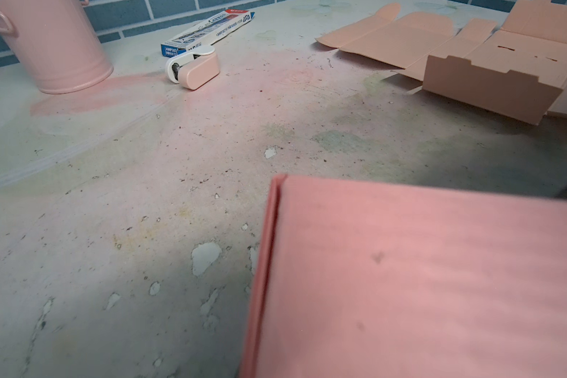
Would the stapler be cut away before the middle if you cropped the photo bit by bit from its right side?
No.
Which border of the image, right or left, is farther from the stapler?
Right.
